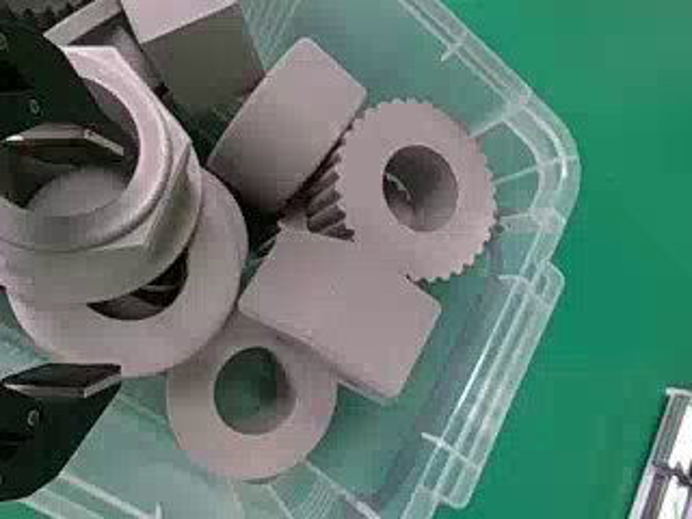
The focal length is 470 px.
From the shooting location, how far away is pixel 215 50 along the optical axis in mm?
225

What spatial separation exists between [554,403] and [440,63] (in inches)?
12.47

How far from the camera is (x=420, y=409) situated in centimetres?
23.8

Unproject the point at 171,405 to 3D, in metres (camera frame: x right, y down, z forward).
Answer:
(-0.095, 0.079, 0.247)

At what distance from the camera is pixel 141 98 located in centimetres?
16.2

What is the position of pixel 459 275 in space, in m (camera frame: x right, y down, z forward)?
(0.067, 0.010, 0.280)

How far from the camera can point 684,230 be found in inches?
20.36

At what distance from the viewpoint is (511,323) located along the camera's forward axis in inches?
9.38

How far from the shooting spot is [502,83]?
0.257 m

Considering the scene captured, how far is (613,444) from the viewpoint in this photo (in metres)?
0.442

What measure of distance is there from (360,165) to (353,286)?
0.080m

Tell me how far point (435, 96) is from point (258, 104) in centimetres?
10.6

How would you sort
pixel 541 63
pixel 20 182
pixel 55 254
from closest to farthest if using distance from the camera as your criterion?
1. pixel 55 254
2. pixel 20 182
3. pixel 541 63

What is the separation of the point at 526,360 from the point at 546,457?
22.2 centimetres

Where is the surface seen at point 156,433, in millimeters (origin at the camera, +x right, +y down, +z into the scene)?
(-110, 101, 264)

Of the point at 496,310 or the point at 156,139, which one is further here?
the point at 496,310

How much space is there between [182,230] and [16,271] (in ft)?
0.205

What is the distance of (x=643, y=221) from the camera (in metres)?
0.495

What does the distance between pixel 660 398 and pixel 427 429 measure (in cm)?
37.2

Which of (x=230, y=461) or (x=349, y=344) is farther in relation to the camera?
(x=230, y=461)

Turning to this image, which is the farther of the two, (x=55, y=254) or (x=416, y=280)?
(x=416, y=280)

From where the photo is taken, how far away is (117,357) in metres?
0.194

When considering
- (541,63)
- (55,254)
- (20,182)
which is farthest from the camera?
(541,63)
